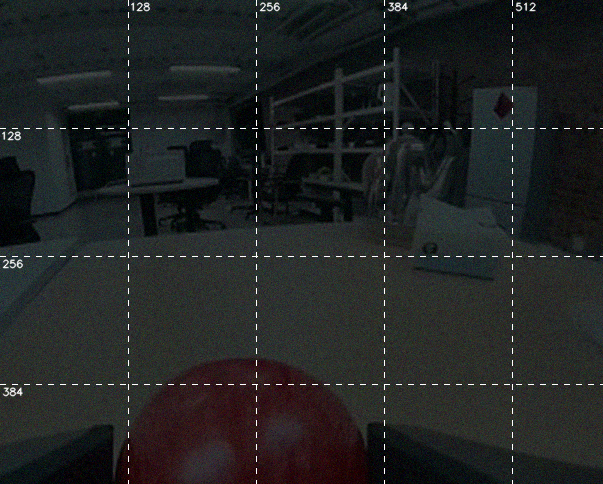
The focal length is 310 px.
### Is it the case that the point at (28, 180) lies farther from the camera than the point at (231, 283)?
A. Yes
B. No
A

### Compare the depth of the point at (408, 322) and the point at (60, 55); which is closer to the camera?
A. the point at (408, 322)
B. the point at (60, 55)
A

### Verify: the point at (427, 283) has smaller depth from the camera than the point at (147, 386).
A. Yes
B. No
B

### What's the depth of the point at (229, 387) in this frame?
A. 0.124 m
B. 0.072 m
B

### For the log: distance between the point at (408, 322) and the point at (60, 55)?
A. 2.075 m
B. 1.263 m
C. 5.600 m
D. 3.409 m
C

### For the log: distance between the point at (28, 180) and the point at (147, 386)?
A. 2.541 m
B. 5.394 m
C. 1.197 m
A

